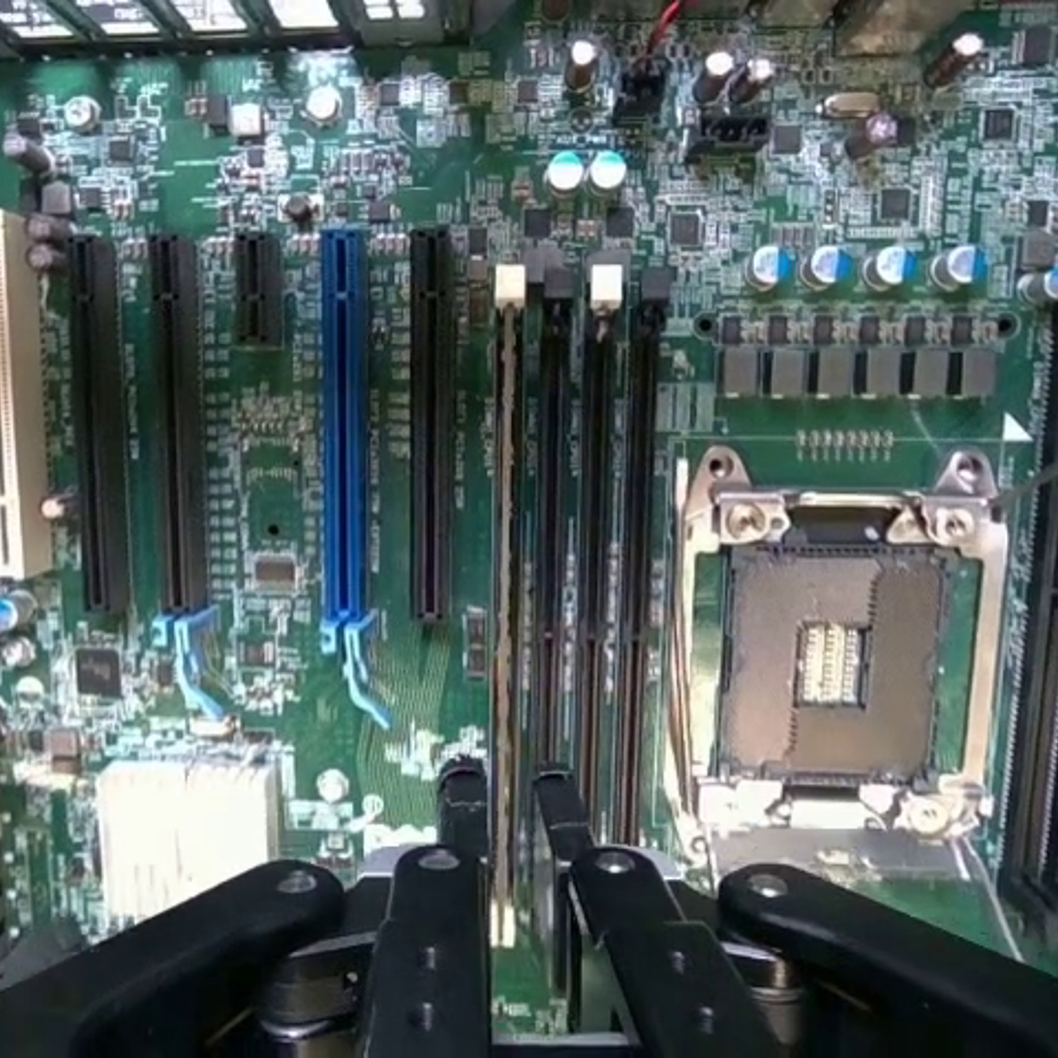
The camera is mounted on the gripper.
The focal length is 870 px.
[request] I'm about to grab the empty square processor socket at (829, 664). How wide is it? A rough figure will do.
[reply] roughly 49 mm
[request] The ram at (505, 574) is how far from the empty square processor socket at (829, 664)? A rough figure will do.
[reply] roughly 80 mm
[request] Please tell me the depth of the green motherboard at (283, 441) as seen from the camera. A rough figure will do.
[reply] roughly 212 mm
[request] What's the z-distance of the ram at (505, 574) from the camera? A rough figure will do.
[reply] roughly 207 mm
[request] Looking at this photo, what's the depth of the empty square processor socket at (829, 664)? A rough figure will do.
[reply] roughly 205 mm
